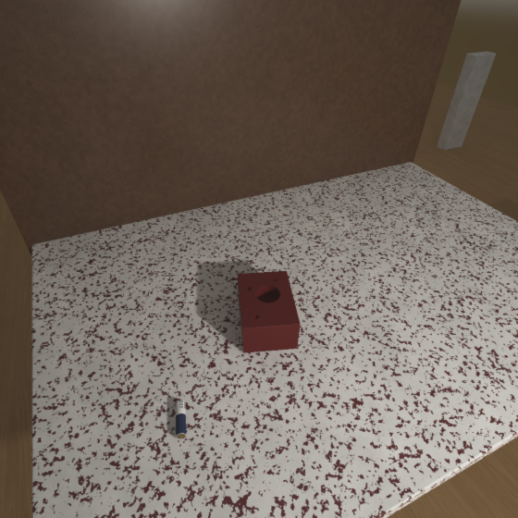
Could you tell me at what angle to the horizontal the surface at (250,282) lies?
1°

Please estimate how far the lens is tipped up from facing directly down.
51°

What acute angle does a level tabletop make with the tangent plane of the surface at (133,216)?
89°

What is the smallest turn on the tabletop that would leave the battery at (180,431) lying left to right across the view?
80°

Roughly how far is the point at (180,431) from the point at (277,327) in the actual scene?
207 mm

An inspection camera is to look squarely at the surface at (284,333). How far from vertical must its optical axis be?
90°

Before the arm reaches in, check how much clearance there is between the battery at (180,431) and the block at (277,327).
126 mm

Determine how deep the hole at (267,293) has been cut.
23 mm

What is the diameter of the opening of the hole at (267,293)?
43 mm

